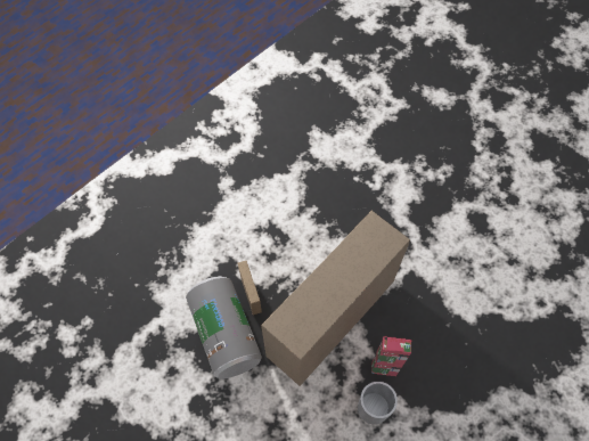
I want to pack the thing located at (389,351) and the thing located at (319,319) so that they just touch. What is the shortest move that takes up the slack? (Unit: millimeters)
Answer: 50 millimetres
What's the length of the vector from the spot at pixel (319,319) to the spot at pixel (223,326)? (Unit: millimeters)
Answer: 141 millimetres
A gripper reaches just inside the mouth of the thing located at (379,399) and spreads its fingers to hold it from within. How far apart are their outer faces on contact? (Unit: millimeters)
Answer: 40 millimetres
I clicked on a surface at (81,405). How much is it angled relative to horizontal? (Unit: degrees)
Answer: 0°
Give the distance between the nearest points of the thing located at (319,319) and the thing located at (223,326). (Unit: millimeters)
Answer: 7 millimetres
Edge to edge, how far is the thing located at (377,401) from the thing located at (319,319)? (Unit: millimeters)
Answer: 68 millimetres
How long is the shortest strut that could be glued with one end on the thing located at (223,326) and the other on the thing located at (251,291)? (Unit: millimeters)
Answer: 11 millimetres
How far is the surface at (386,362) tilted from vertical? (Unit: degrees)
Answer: 0°
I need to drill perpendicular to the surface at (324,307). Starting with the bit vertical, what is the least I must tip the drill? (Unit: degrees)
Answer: 0°
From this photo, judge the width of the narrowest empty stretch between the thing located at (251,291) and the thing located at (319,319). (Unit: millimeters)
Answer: 48 millimetres
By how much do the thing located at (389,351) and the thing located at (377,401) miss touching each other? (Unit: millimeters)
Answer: 23 millimetres
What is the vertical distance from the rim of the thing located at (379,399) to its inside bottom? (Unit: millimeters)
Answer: 52 millimetres
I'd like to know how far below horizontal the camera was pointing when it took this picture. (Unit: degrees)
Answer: 63°
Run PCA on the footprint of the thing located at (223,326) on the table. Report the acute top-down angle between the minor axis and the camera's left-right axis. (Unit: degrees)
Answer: 23°
